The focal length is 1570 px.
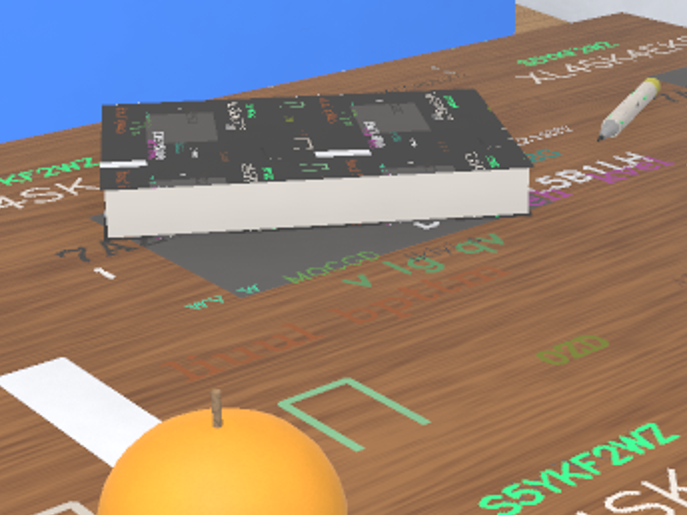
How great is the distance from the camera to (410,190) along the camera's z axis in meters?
0.72

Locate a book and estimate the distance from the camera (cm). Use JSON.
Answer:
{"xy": [306, 164], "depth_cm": 73.3}

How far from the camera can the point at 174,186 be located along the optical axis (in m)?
0.71

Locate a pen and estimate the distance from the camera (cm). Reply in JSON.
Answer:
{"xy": [630, 108], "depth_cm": 86.7}

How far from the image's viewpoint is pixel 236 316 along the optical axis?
633mm

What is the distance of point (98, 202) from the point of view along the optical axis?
76.2cm

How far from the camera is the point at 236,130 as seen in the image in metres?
0.78
